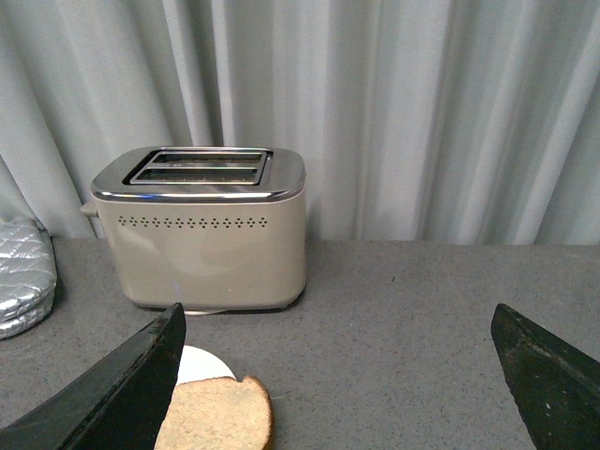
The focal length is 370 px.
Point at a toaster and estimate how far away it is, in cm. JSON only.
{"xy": [202, 222], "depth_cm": 41.6}
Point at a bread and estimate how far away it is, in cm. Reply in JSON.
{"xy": [223, 412], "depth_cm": 34.7}
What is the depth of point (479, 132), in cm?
57.2
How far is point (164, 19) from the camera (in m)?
0.512
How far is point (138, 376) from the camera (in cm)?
7.4
